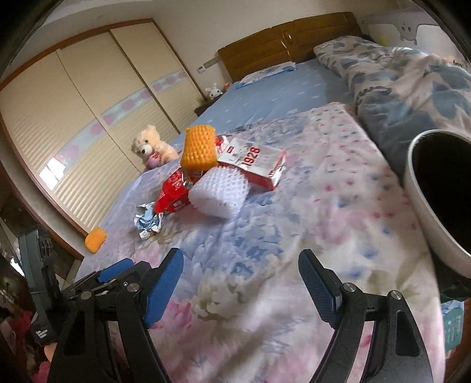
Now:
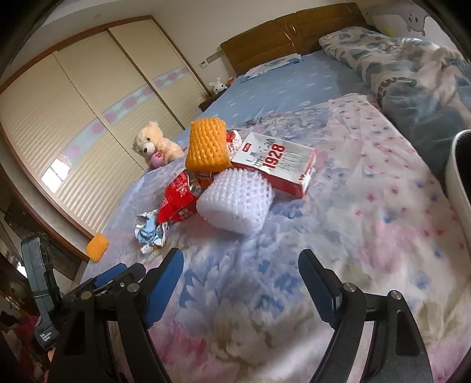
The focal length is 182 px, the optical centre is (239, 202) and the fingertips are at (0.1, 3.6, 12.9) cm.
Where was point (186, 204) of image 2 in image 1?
[180, 196]
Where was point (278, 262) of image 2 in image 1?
[250, 238]
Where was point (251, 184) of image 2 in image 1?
[231, 178]
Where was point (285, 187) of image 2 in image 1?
[258, 181]
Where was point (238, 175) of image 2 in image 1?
[221, 171]
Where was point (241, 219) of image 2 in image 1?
[223, 205]
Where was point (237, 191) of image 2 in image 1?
[220, 183]
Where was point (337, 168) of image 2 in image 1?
[305, 167]
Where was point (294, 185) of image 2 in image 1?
[265, 179]
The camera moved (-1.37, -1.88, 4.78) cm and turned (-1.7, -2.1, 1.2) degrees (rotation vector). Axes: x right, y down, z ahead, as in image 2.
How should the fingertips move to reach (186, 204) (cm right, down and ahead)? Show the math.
Match in image 1: (180, 196)
Lens distortion: small
Without the rotation = (180, 196) rotated by (1.7, 2.1, -1.2) degrees = (187, 192)
Disparity in y = 192 - 204 = -12 px
Pixels from centre = 192 - 202 = -10 px
Depth = (focal length * move down - pixels from centre * move ahead) / disparity = (182 * (-1.88) - (-10) * 4.78) / (-12) = (-342.16 - (-47.8)) / (-12) = -294.36 / (-12) = 24.5 cm
Right of the camera ~ -7.4 cm
Down from the camera ~ 0.3 cm
From the fingertips = (right, down, depth) - fingertips = (-7.4, 0.3, 24.5) - (0.1, 3.6, 12.9) = (-7.5, -3.3, 11.6) cm
Between the fingers? no
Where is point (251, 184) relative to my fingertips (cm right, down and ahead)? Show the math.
Match in image 1: (231, 178)
Lens distortion: small
Without the rotation = (231, 178) rotated by (1.7, 2.1, -1.2) degrees = (237, 173)
Disparity in x = 237 - 251 = -14 px
Pixels from centre = 237 - 239 = -2 px
Depth = (focal length * move right - pixels from centre * move ahead) / disparity = (182 * (-1.37) - (-2) * 4.78) / (-14) = (-249.34 - (-9.56)) / (-14) = -239.78 / (-14) = 17.1 cm
Right of the camera = (x - centre x) * depth / focal length = (251 - 239) * 17.1 / 182 = 1.1 cm
Down from the camera = (y - centre y) * depth / focal length = (184 - 202) * 17.1 / 182 = -1.7 cm
From the fingertips = (right, down, depth) - fingertips = (1.1, -1.7, 17.1) - (0.1, 3.6, 12.9) = (1.0, -5.3, 4.2) cm
Between the fingers? no
